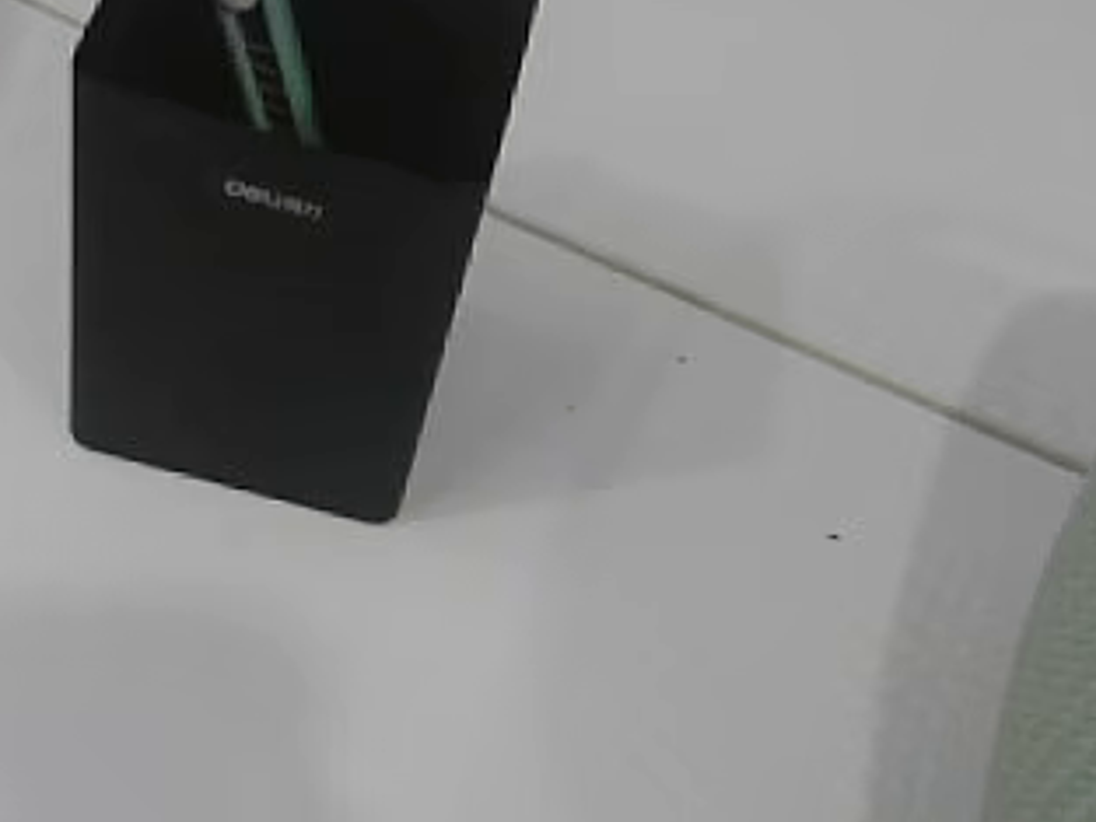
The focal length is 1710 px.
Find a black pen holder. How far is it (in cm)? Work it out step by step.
Location: (267, 281)
Edge pixels: (80, 126), (472, 230)
Size in the image = sqrt((472 - 80)**2 + (230 - 126)**2) = 406 px
Actual size ~ 7.0 cm
Depth = focal length * actual size / size in the image = 1710 * 7.0 / 406 = 29.5 cm
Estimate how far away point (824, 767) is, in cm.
35.8
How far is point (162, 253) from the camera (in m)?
0.320
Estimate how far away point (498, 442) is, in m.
0.393
